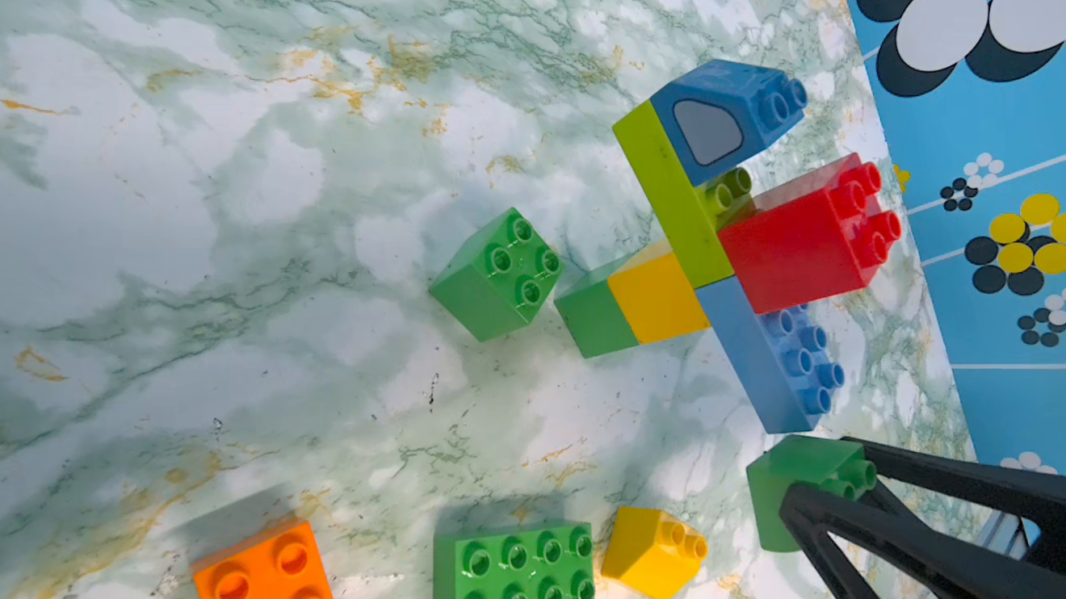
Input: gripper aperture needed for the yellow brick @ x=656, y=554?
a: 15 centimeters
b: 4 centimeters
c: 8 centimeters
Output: b
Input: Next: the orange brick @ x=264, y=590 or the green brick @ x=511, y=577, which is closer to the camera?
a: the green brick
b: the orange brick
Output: b
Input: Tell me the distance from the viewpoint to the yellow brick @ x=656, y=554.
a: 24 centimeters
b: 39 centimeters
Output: a
